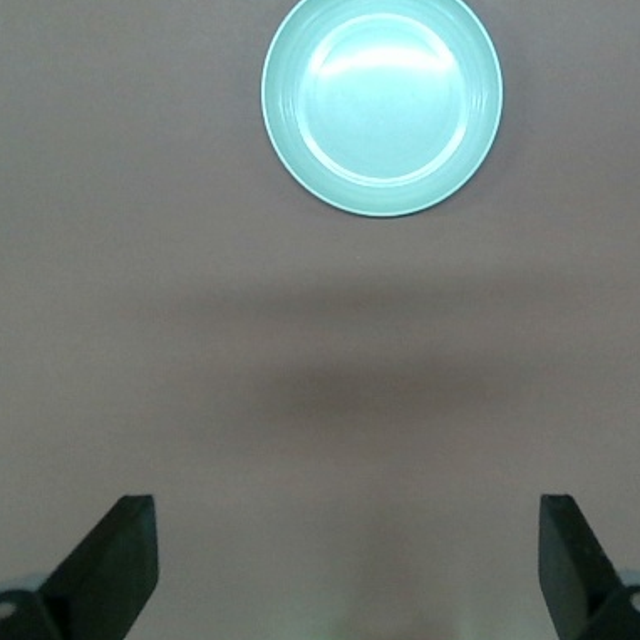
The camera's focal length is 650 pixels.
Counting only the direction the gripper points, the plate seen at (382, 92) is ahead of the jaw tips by 40 cm.
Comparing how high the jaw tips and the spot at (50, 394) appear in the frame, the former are lower.
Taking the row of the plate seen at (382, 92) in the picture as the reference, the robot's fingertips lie below it.
